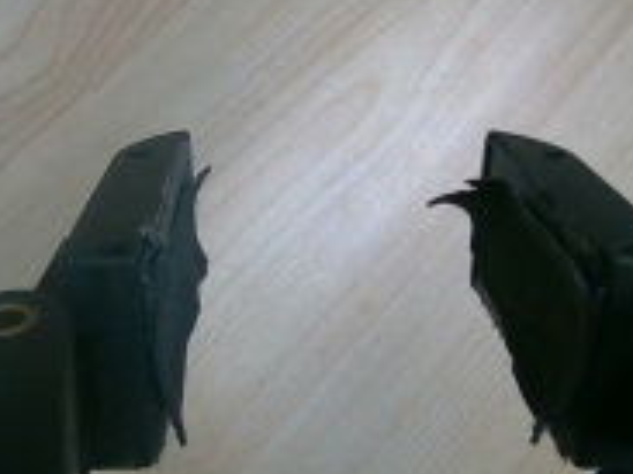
How far away does the spot at column 119, row 205 sit from the point where this was shot?
Answer:
Approx. 90 mm.
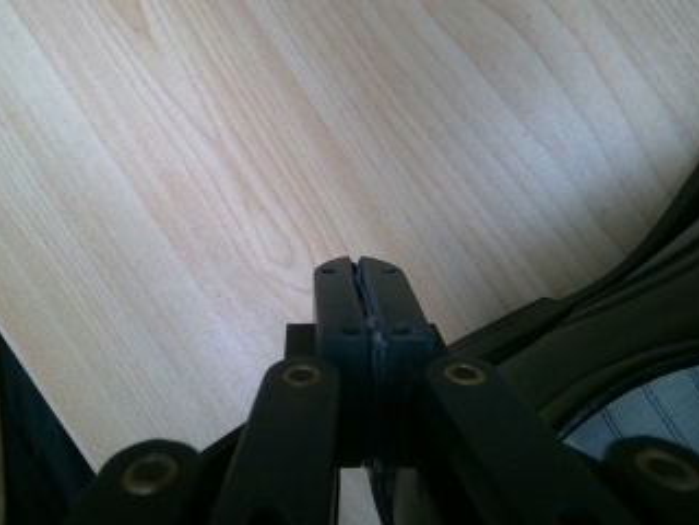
How far away does the spot at column 383, row 42 sit from the point where this was shot?
Answer:
Approx. 175 mm.
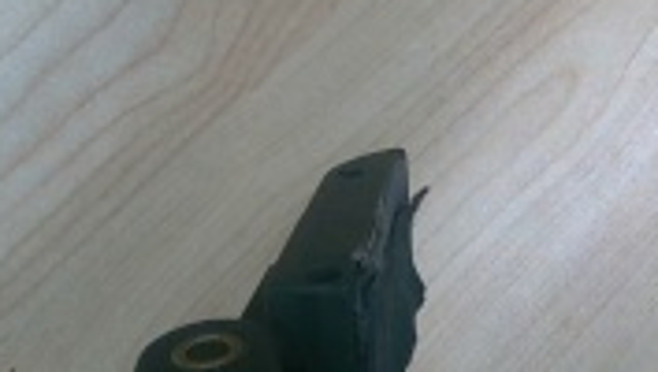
How far away does the spot at column 295, row 295 sit from the point where this was shot?
Answer:
Approx. 81 mm.
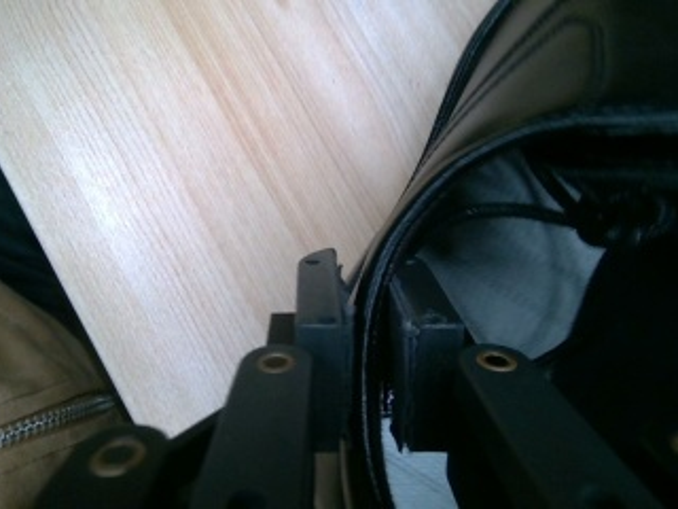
How far away does the spot at column 560, row 361 sit from the point where this was shot?
Answer:
Approx. 182 mm.
